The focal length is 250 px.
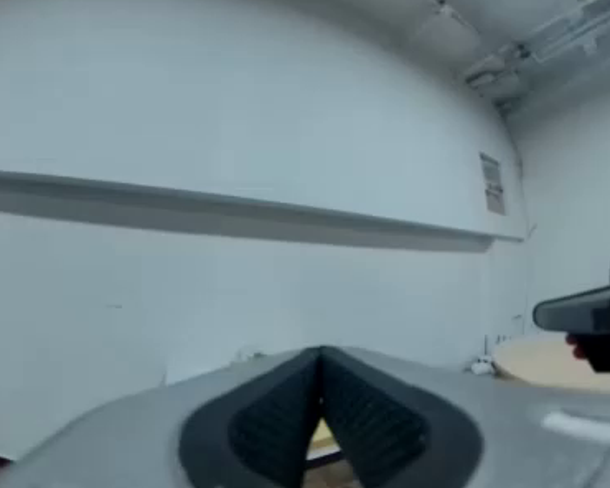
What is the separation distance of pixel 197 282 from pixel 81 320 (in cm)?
52.8

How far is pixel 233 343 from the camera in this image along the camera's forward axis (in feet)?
3.495

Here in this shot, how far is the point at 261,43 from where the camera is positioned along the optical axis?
1042 millimetres

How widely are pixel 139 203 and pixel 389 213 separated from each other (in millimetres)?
1204

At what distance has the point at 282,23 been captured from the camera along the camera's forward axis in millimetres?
1100

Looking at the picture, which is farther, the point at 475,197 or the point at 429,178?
the point at 475,197

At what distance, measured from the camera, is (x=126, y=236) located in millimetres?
918

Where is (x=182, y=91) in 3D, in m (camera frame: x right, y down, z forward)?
(-0.526, -0.643, 0.887)

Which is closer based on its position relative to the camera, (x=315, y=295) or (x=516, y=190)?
(x=315, y=295)

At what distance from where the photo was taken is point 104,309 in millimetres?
863

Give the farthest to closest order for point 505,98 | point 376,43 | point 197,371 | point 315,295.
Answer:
point 505,98 > point 376,43 > point 315,295 > point 197,371

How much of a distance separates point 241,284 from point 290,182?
0.507 meters

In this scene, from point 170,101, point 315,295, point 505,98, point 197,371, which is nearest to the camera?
point 170,101

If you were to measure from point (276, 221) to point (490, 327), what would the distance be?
2.051m

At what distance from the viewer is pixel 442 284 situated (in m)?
1.629

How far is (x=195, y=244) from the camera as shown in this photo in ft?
3.391

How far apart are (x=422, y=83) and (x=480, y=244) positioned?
1.405 meters

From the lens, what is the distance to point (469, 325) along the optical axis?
174.2 cm

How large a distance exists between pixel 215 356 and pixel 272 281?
1.414 feet

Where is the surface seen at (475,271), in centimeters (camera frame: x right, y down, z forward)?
(139.8, 24.0, 181.6)

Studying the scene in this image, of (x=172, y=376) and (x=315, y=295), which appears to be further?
(x=315, y=295)

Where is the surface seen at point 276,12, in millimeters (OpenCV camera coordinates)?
(-170, -1324, 1089)

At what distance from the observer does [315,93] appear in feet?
3.759
